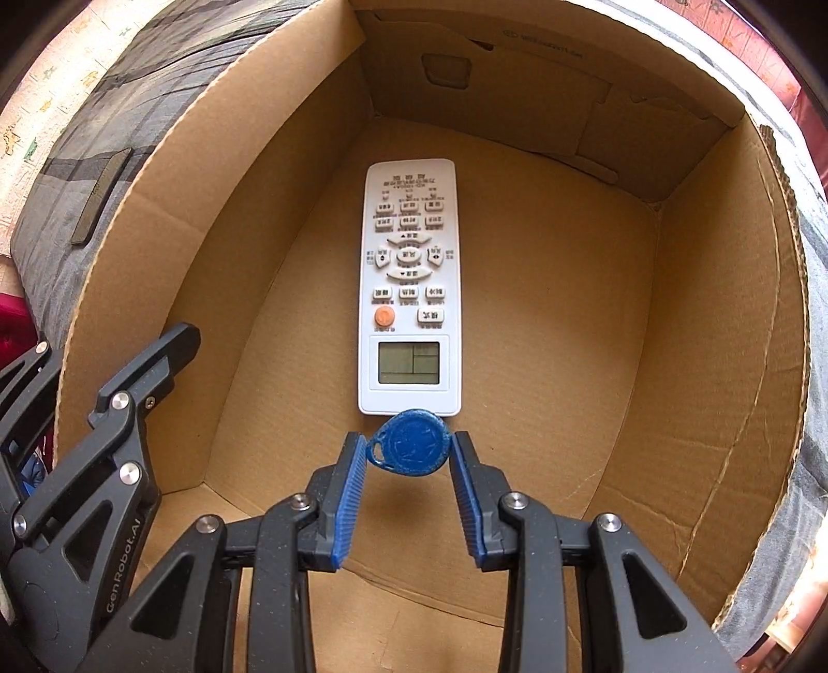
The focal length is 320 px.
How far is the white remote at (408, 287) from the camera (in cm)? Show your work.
Physical size ≈ 4.6 cm
Edges: (360, 287), (460, 287)
Size in the image = 460 - 360 = 100 px
Distance = focal length × physical size / size in the image = 320 × 4.6 / 100 = 14.7 cm
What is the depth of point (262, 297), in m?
0.168
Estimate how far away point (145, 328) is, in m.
0.090
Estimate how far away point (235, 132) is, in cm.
8.7
